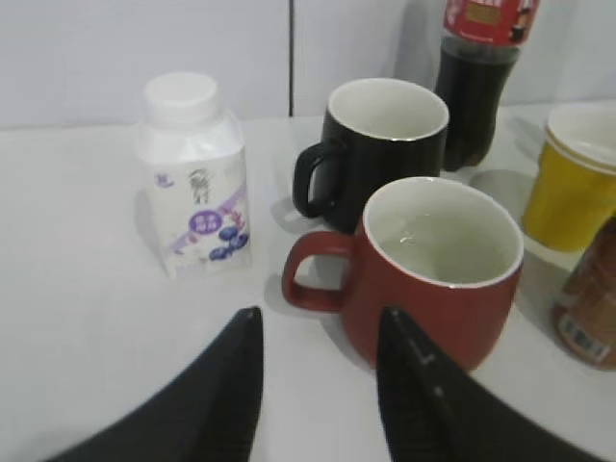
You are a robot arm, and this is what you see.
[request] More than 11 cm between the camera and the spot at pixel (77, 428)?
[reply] yes
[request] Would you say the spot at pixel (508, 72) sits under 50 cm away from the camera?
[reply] yes
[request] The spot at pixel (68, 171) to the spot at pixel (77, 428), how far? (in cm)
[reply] 21.7 cm
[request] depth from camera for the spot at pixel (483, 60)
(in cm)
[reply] 34.4 cm
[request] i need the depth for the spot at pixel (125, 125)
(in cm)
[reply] 43.5 cm
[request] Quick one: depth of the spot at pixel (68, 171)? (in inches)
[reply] 15.0 in
